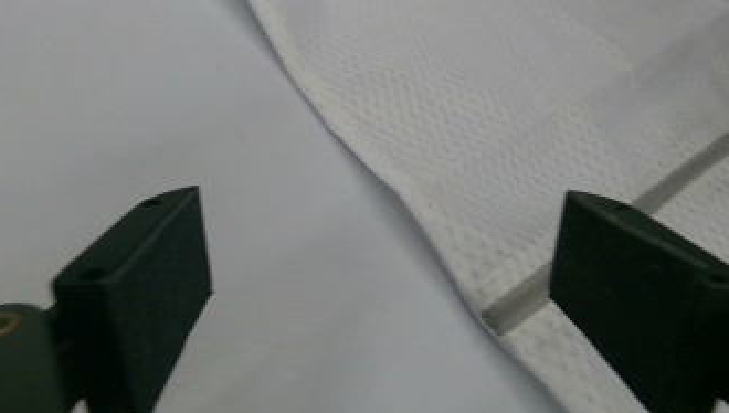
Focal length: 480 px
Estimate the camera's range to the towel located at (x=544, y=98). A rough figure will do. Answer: 0.27 meters
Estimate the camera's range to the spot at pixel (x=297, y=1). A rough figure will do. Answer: 0.26 meters
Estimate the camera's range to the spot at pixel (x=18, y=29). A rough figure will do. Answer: 0.21 meters
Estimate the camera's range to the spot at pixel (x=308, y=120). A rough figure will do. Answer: 0.23 meters
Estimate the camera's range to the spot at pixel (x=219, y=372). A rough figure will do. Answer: 0.16 meters
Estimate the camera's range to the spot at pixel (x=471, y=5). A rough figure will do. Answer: 0.30 meters
